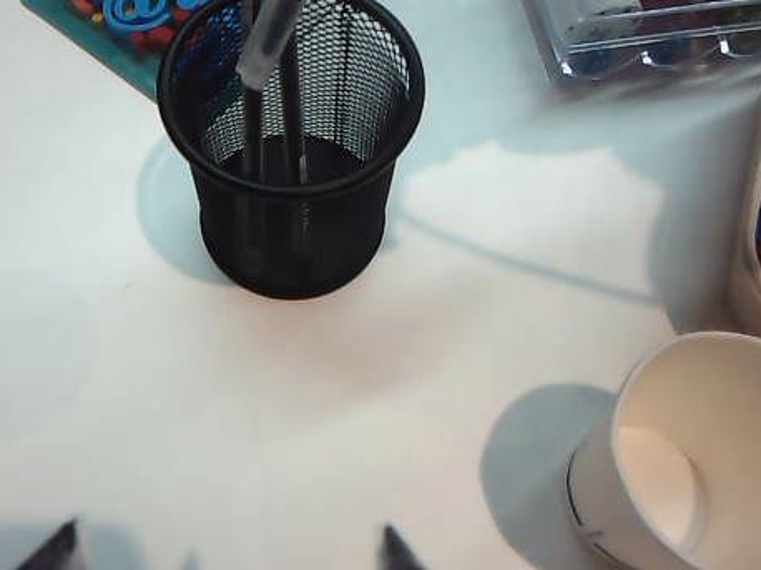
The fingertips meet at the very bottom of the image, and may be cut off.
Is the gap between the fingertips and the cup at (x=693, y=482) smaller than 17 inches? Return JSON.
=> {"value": true}
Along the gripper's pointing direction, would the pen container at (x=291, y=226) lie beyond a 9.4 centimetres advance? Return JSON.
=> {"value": true}
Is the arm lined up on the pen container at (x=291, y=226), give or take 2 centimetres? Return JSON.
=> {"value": false}
